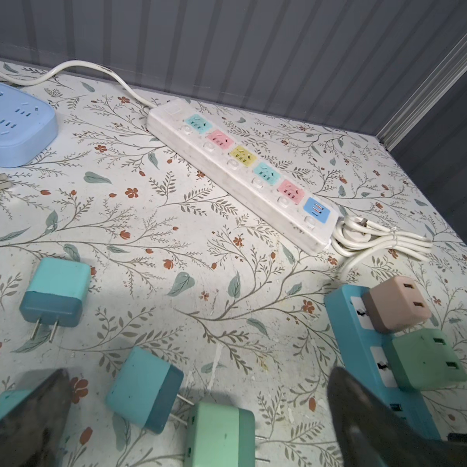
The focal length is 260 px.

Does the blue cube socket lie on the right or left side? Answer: left
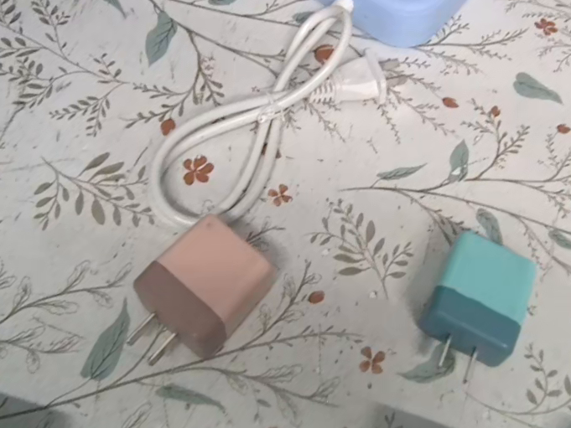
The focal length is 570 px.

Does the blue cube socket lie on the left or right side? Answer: right
